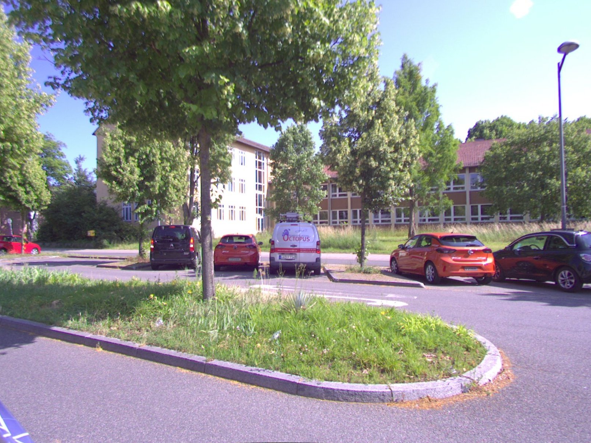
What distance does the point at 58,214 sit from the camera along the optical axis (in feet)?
108

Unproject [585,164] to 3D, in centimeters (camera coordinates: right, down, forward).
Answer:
(1884, -358, 2461)

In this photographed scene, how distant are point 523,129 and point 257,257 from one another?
25.6m

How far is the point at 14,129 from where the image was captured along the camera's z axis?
1073 centimetres

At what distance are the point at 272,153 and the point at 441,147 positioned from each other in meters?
17.6

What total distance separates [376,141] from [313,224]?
10.8ft

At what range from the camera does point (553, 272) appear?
366 inches

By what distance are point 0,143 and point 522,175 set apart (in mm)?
30143

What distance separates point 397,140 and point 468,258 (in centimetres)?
391

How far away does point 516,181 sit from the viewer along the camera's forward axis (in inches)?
1095

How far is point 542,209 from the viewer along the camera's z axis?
99.5 ft

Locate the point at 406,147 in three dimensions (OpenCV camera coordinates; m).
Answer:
(3.54, -2.31, 11.88)

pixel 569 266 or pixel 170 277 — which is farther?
pixel 170 277

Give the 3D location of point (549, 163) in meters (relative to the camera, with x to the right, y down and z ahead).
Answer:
(17.39, -3.88, 25.87)

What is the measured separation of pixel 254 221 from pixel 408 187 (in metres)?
39.9

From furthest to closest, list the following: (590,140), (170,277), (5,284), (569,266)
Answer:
(590,140), (170,277), (569,266), (5,284)

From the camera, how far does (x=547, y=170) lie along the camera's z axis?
2790 cm

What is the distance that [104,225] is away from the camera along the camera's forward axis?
108 feet

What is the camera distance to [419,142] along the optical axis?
40.7 feet

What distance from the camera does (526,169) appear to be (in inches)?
1072

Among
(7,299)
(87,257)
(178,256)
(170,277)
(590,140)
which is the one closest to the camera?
(7,299)

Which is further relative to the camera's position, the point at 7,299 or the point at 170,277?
the point at 170,277

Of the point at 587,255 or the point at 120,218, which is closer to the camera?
the point at 587,255
